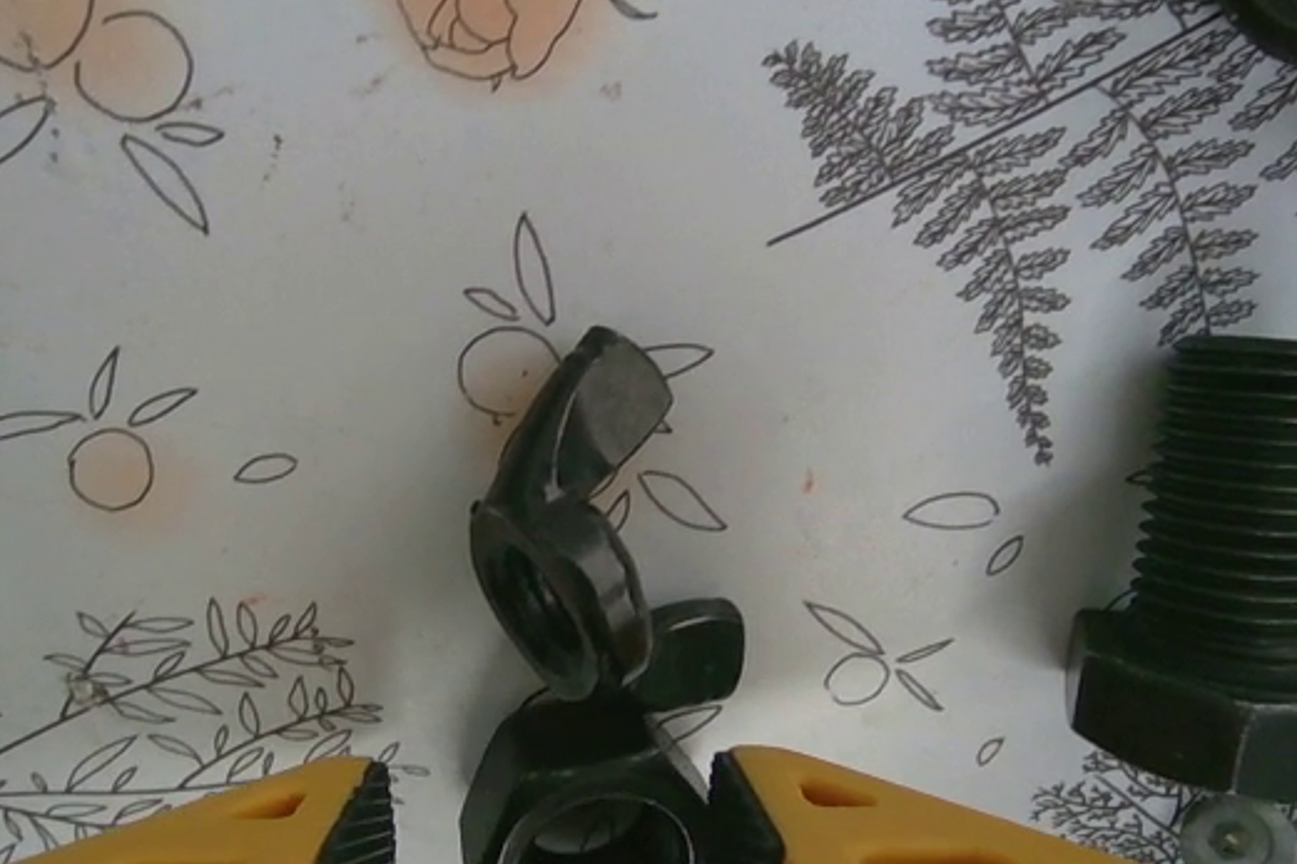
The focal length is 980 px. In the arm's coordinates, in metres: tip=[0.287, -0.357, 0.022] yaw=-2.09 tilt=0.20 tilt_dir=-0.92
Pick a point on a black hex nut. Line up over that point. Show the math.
Black hex nut: at (581, 855)
Going straight down, the gripper lands at: (551, 801)
Offset right in the image ≈ 0.003 m
Offset up in the image ≈ -0.012 m
Image right, in the arm's axes = (cos(yaw), sin(yaw)) = (cos(-2.09), sin(-2.09)) = (-0.496, -0.868)
Image up, in the arm's axes = (-sin(yaw), cos(yaw)) = (0.868, -0.496)
Move = offset right × image right + offset up × image up = 0.003 × (-0.496, -0.868) + (-0.012) × (0.868, -0.496) = (-0.012, 0.003) m
New position = tip + move = (0.287, -0.357) + (-0.012, 0.003) = (0.275, -0.354) m
Length of the move = √((-0.012)² + 0.003²) = 0.012 m
Already lined up (within 0.02 m)? 0.012 < 0.02, so yes
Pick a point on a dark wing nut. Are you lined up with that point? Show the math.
Dark wing nut: at (581, 511)
Going straight down, the gripper lands at: (551, 801)
Offset right in the image ≈ 0.002 m
Offset up in the image ≈ 0.030 m
Image right, in the arm's axes = (cos(yaw), sin(yaw)) = (cos(-2.09), sin(-2.09)) = (-0.496, -0.868)
Image up, in the arm's axes = (-sin(yaw), cos(yaw)) = (0.868, -0.496)
Move = offset right × image right + offset up × image up = 0.002 × (-0.496, -0.868) + 0.030 × (0.868, -0.496) = (0.025, -0.017) m
New position = tip + move = (0.287, -0.357) + (0.025, -0.017) = (0.312, -0.374) m
Length of the move = √(0.025² + (-0.017)²) = 0.030 m
Lined up (within 0.02 m)? 0.030 ≥ 0.02, so no
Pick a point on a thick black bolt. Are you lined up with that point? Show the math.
Thick black bolt: at (1240, 561)
Going straight down, the gripper lands at: (551, 801)
Offset right in the image ≈ 0.062 m
Offset up in the image ≈ 0.023 m
Image right, in the arm's axes = (cos(yaw), sin(yaw)) = (cos(-2.09), sin(-2.09)) = (-0.496, -0.868)
Image up, in the arm's axes = (-sin(yaw), cos(yaw)) = (0.868, -0.496)
Move = offset right × image right + offset up × image up = 0.062 × (-0.496, -0.868) + 0.023 × (0.868, -0.496) = (-0.011, -0.065) m
New position = tip + move = (0.287, -0.357) + (-0.011, -0.065) = (0.276, -0.422) m
Length of the move = √((-0.011)² + (-0.065)²) = 0.066 m
Lined up (within 0.02 m)? 0.066 ≥ 0.02, so no
